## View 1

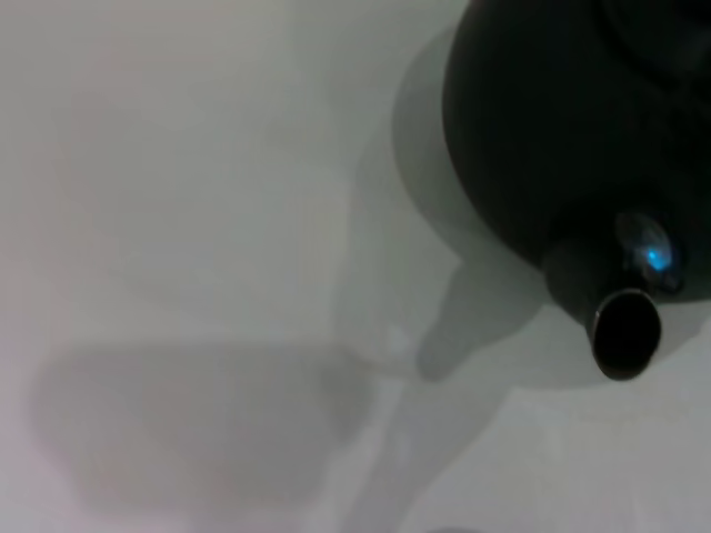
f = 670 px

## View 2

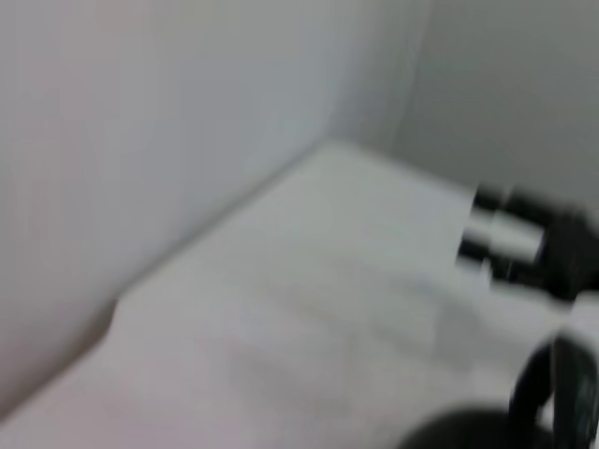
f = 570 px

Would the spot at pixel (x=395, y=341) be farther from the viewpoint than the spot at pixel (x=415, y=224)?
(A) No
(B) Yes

A

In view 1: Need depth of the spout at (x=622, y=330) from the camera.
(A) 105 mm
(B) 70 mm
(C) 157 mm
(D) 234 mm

C

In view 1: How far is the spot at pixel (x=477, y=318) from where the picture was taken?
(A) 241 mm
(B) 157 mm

A

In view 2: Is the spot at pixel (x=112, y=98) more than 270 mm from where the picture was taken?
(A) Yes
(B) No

A

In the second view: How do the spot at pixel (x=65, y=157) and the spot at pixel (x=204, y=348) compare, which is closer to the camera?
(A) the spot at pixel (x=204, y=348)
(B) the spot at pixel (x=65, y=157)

B

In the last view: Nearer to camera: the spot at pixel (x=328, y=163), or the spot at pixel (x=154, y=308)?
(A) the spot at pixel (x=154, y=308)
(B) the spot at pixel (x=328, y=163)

A

